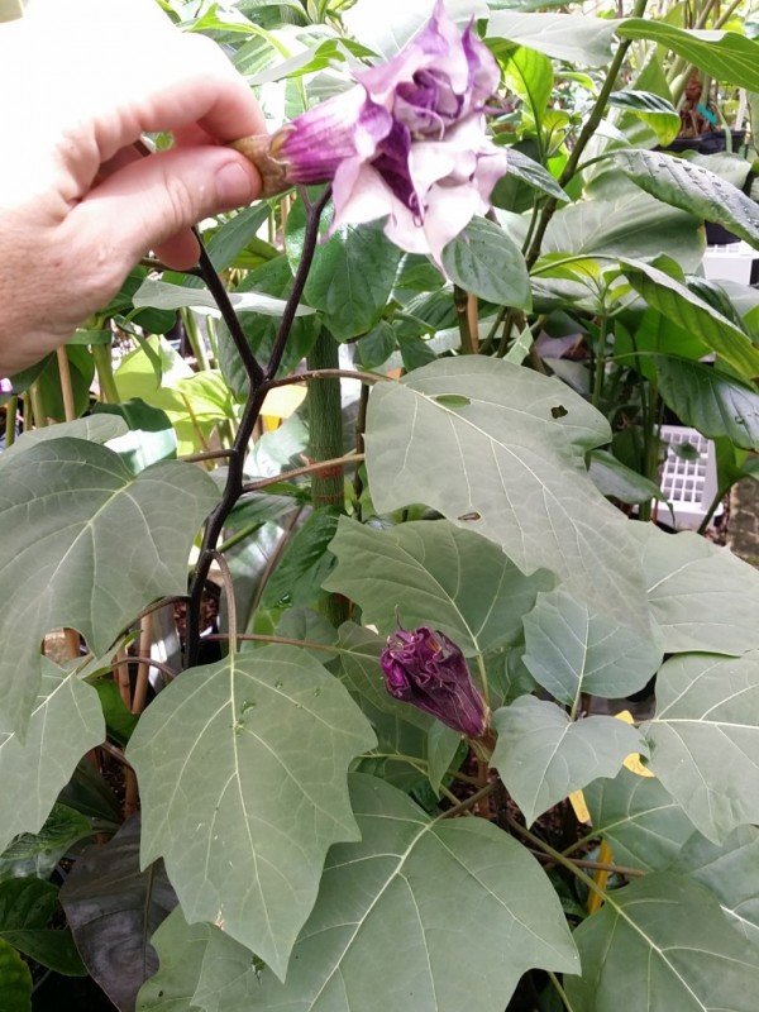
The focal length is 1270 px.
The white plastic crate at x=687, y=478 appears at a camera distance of 131.5 cm.
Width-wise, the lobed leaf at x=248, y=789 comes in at 8.4 cm.
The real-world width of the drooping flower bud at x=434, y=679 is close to 3.0 cm.
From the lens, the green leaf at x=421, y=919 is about 51.2 cm away.
